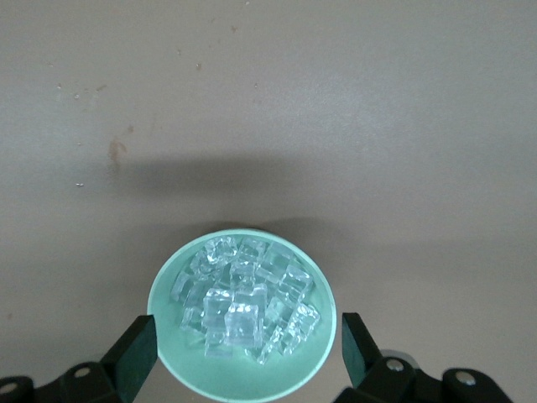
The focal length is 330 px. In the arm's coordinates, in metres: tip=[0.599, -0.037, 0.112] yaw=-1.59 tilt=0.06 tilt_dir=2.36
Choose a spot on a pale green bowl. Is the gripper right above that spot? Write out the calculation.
Pale green bowl: at (233, 379)
Where the gripper would land: (259, 262)
Error right in the image ≈ -0.022 m
Error up in the image ≈ -0.092 m
Image right, in the arm's axes = (cos(yaw), sin(yaw)) = (cos(-1.59), sin(-1.59)) = (-0.019, -1.000)
Image up, in the arm's axes = (-sin(yaw), cos(yaw)) = (1.000, -0.019)
Move = error right × image right + error up × image up = -0.022 × (-0.019, -1.000) + (-0.092) × (1.000, -0.019) = (-0.092, 0.024) m
Target = tip + move = (0.599, -0.037) + (-0.092, 0.024) = (0.507, -0.013) m
Distance to move = √((-0.092)² + 0.024²) = 0.095 m
Lined up (within 0.02 m)? 0.095 ≥ 0.02, so no
